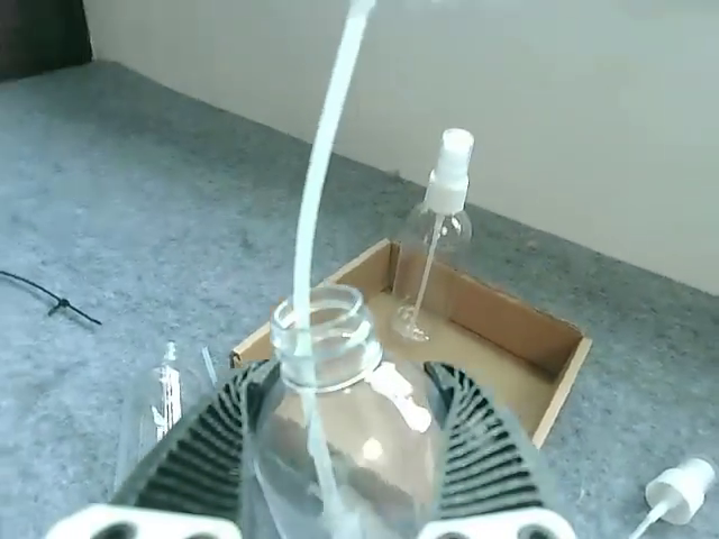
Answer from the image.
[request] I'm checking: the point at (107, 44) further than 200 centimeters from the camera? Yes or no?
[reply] No.
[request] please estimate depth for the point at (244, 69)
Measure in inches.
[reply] Roughly 22.7 inches from the viewpoint.
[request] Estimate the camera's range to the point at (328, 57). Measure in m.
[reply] Depth: 0.517 meters.
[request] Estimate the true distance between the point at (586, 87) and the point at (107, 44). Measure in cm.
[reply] approx 60.1 centimeters
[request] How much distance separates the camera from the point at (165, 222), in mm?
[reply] The point at (165, 222) sits about 424 millimeters away.
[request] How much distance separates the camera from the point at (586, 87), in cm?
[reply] I'd say 41.8 centimeters.
